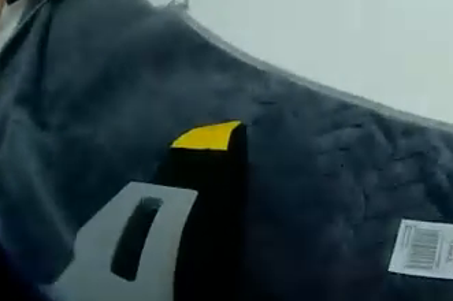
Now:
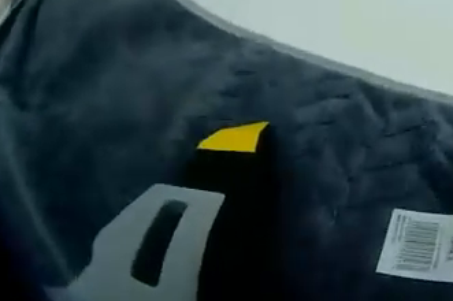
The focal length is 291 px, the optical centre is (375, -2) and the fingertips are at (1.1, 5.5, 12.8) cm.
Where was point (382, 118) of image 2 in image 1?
[390, 144]
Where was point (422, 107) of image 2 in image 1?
[424, 135]
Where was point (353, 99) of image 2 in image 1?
[366, 128]
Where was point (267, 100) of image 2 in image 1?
[291, 130]
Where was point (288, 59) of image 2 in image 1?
[304, 91]
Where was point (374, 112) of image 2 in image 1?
[385, 140]
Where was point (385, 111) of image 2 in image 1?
[393, 138]
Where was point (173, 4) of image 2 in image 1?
[193, 35]
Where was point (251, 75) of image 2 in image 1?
[273, 106]
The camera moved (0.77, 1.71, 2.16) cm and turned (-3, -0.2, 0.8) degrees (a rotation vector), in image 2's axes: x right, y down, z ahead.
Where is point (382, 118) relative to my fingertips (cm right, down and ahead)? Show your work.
Match in image 1: (390, 144)
Lens distortion: too large to triangulate
Estimated depth ≈ 13.7 cm
Right of the camera ≈ 0.3 cm
Down from the camera ≈ 6.0 cm
From the fingertips = (right, down, depth) − fingertips = (0.3, 6.0, 13.7) − (1.1, 5.5, 12.8) = (-0.8, 0.5, 0.9) cm
Between the fingers? maybe
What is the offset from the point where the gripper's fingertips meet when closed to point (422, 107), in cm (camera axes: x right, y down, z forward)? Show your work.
Match in image 1: (424, 135)
Lens distortion: too large to triangulate
Estimated depth ≈ 14.3 cm
Right of the camera ≈ 2.4 cm
Down from the camera ≈ 5.7 cm
From the fingertips = (right, down, depth) − fingertips = (2.4, 5.7, 14.3) − (1.1, 5.5, 12.8) = (1.3, 0.2, 1.5) cm
Between the fingers? no
